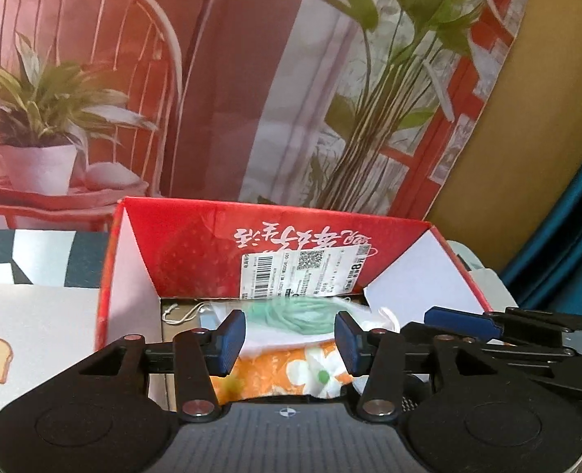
Going straight from the red box at (196, 251) to the orange floral cloth at (278, 368) covers 0.11 m.
The red box at (196, 251) and the orange floral cloth at (278, 368) differ in depth, and the closer of them is the orange floral cloth.
The range from the camera to the point at (311, 148) is 0.44 m.
The point at (436, 281) is at a depth of 0.28 m.
The picture puts the point at (177, 249) at a depth of 0.23 m.
Between the point at (361, 170) and the point at (466, 314), the one that lies farther from the camera is the point at (361, 170).
The picture puts the point at (420, 122) at a depth of 0.45 m.
Straight-line distance, the point at (177, 249) to the point at (436, 281): 0.25 m.
